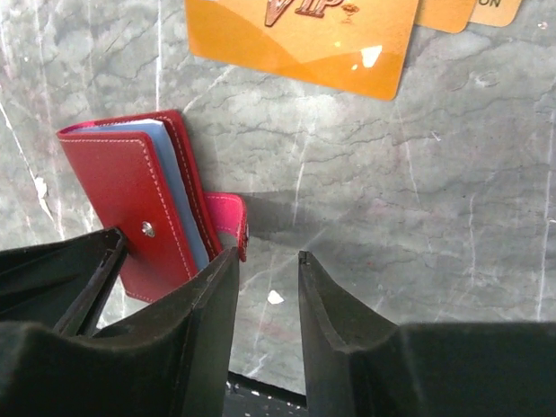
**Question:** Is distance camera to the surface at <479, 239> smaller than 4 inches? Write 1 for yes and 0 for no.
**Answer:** 0

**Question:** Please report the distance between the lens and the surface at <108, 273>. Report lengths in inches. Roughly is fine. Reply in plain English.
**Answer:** Roughly 8 inches.

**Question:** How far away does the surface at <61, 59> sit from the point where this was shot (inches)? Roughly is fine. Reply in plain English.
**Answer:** 8 inches.

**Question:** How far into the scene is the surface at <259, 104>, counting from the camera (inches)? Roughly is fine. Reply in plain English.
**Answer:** 6 inches from the camera.

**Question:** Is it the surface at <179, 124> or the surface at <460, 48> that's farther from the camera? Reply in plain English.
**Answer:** The surface at <179, 124> sits farther back.

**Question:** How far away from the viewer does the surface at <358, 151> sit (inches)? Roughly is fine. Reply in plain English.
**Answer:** I'd estimate 6 inches.

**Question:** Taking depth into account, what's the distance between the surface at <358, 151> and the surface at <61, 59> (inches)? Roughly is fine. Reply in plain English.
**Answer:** I get 6 inches.

